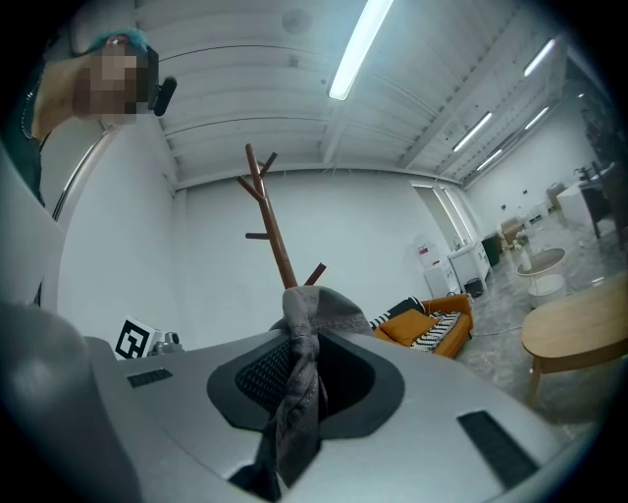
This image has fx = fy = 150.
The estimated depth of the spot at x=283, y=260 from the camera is 0.35 m.
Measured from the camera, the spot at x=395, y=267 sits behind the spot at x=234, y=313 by 0.57 m.
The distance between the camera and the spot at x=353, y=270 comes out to 1.54 m.
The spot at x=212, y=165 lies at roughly 1.40 m from the camera.
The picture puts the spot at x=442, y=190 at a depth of 2.89 m.
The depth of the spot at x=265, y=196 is 0.40 m.
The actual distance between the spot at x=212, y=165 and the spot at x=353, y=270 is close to 2.02 m.
